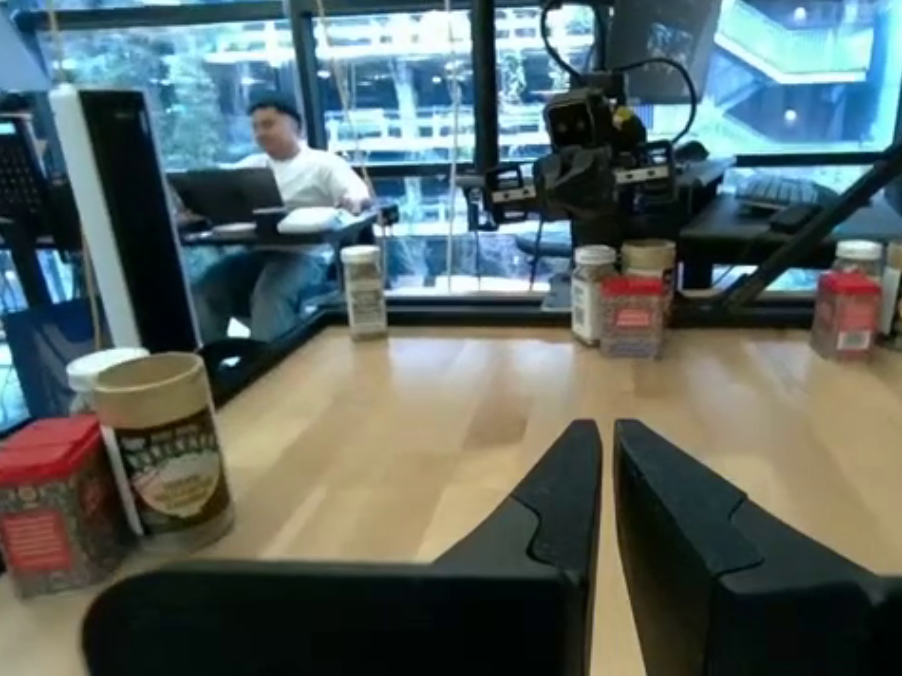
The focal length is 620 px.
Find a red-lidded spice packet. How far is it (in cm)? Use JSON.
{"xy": [44, 479], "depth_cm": 32.3}
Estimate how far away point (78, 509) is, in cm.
33.7
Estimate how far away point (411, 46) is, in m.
3.131
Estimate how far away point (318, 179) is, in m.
2.594
